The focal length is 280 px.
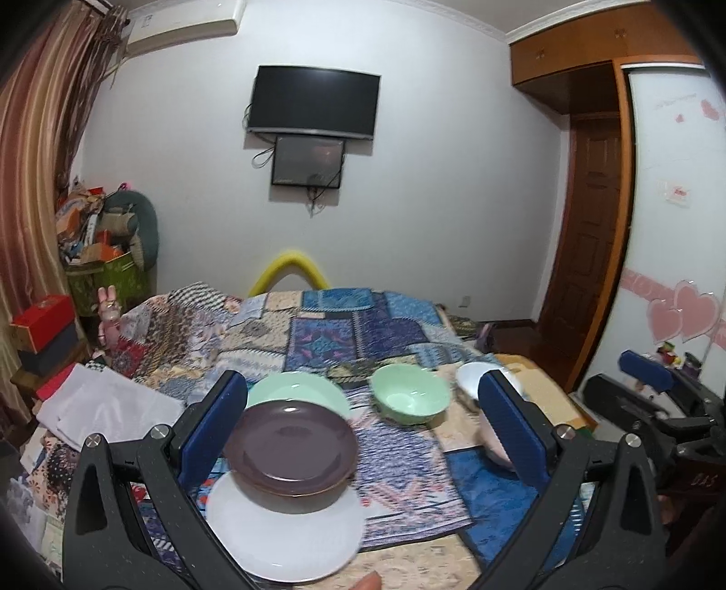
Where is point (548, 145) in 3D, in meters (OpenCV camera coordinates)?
(1.577, -1.264, 1.743)

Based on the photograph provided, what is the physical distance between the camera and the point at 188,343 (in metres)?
0.84

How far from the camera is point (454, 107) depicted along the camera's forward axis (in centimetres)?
151.3

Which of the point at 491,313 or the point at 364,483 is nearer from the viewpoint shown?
the point at 364,483

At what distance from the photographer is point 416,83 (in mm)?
1408

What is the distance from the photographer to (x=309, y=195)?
155.3 centimetres

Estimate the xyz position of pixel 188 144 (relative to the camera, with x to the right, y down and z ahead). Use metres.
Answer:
(-1.059, -0.898, 1.258)

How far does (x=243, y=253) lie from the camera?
1580 millimetres

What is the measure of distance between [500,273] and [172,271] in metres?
2.40

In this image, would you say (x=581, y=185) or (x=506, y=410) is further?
(x=581, y=185)

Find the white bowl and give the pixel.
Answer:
(470, 379)

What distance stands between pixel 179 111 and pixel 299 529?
1981 millimetres

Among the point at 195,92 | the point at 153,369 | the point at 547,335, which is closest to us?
the point at 153,369

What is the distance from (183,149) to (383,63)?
1.34m

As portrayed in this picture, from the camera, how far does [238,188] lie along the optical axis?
1441 mm

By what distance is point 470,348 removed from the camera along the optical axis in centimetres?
80.9

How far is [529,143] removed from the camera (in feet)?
5.61

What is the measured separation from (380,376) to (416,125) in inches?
63.61
